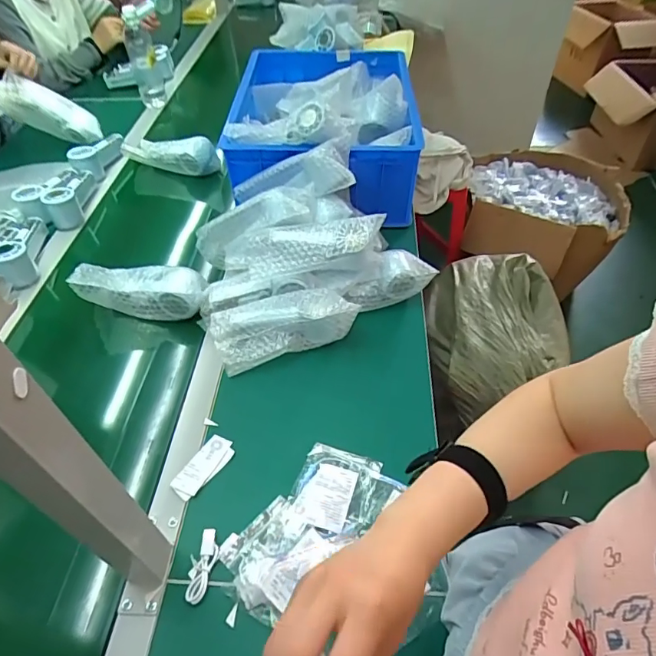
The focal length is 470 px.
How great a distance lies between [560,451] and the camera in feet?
1.256

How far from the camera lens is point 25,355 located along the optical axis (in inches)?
34.36

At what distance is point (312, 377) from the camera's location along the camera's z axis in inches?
26.99

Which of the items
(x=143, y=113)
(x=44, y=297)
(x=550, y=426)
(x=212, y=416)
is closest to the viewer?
(x=550, y=426)

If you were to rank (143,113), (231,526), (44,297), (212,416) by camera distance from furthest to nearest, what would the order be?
(143,113) > (44,297) > (212,416) > (231,526)

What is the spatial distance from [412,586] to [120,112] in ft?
4.656

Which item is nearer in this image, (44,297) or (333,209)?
(333,209)

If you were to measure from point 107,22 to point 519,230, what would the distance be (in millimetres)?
1339

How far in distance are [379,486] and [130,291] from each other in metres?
0.474

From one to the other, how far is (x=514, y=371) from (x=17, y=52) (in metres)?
1.299

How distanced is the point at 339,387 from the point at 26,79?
95.3 centimetres

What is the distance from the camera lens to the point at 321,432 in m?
0.636

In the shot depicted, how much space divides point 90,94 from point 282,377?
1149mm

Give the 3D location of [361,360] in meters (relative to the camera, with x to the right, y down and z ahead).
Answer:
(0.051, 0.050, 0.704)

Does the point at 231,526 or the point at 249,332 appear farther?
the point at 249,332

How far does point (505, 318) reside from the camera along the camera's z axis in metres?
1.260

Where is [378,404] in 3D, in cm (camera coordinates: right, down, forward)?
(7.3, 11.0, 67.0)

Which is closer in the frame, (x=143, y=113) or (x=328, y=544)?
(x=328, y=544)

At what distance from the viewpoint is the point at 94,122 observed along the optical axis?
110.1 cm

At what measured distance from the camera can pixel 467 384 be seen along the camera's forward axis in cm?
117.4

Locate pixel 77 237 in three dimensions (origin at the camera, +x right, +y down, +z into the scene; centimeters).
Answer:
(-47.8, -17.2, 92.9)

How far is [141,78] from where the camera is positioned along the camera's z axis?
4.148ft

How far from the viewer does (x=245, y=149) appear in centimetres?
79.0
